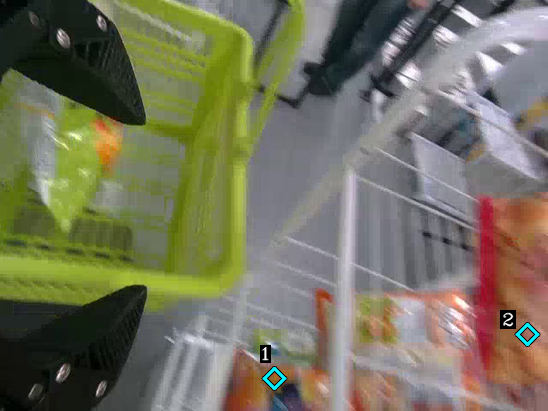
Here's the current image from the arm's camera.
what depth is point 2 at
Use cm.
25.0 cm
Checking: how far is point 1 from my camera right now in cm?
41.3 cm
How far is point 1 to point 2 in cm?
27.7 cm
